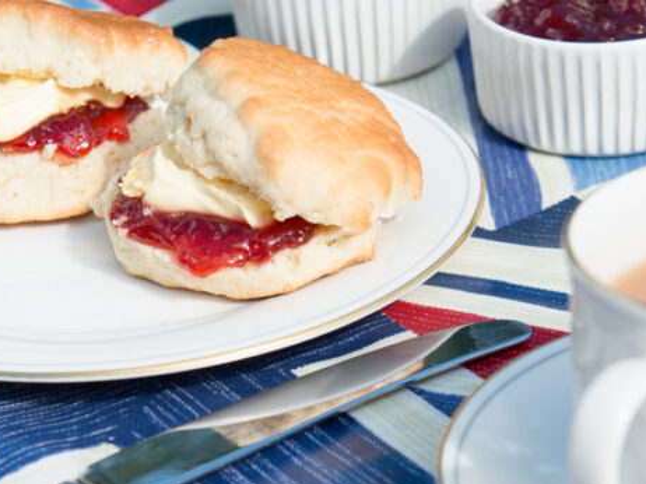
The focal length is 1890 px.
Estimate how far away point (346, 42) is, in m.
0.664
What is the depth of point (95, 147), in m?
0.565
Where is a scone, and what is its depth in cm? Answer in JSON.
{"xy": [259, 175], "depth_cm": 49.6}
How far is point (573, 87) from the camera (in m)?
0.587
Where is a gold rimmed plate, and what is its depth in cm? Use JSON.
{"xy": [60, 277], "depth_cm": 53.4}
